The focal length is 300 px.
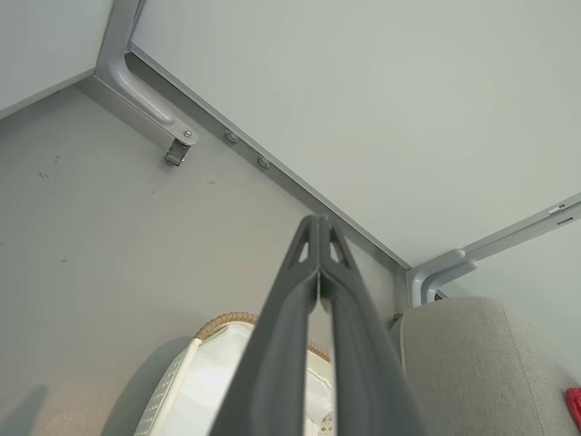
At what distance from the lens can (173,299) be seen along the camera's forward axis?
52.4 cm

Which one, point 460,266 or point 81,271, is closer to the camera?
point 81,271

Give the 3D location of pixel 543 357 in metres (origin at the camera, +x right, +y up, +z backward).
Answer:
(0.463, -0.255, -0.485)

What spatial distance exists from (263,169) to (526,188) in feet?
2.242

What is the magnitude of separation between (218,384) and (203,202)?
384 mm

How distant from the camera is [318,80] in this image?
2.080ft

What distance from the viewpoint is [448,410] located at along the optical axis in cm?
48.2

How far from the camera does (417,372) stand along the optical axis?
57.1 cm

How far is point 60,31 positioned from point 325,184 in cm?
58.6

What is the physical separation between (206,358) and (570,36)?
805 millimetres

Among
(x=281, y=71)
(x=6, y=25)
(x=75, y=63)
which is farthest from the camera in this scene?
(x=281, y=71)

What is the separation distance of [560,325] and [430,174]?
816mm

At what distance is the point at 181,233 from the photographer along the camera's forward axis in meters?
0.603

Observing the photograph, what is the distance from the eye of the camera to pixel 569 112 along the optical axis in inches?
21.51

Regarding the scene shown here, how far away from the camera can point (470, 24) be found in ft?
1.657

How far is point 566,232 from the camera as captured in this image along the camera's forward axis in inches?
28.12

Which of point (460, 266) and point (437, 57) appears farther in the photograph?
point (460, 266)

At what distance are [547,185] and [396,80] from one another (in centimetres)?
44.7

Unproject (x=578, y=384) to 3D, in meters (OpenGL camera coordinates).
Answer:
(0.547, -0.317, -0.488)

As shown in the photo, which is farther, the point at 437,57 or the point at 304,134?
the point at 304,134

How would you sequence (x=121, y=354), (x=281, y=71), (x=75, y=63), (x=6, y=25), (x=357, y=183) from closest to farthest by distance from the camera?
(x=6, y=25) < (x=121, y=354) < (x=75, y=63) < (x=281, y=71) < (x=357, y=183)

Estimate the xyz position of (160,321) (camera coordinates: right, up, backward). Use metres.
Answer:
(-0.214, -0.171, -0.492)

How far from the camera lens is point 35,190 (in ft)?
1.588
